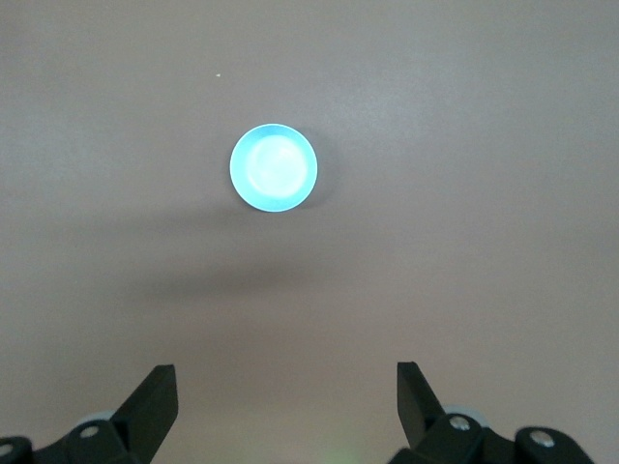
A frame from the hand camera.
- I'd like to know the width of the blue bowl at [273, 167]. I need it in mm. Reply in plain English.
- The width of the blue bowl at [273, 167] is 127 mm.
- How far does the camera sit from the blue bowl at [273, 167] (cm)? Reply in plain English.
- The blue bowl at [273, 167] appears at a camera distance of 55.7 cm.
